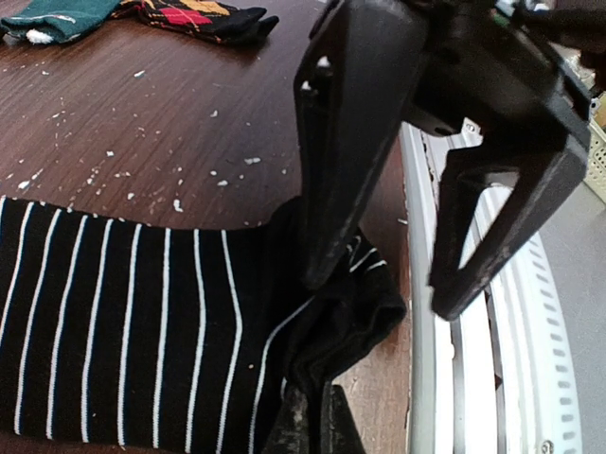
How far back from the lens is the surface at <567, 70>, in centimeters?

approx. 7.0cm

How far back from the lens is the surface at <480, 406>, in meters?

approx. 0.119m

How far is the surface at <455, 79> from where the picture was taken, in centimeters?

approx. 8.5cm

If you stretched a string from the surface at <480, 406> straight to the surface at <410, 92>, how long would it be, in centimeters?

approx. 13.5cm

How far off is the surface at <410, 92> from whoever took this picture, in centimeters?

approx. 6.7cm

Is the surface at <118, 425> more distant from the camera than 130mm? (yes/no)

no

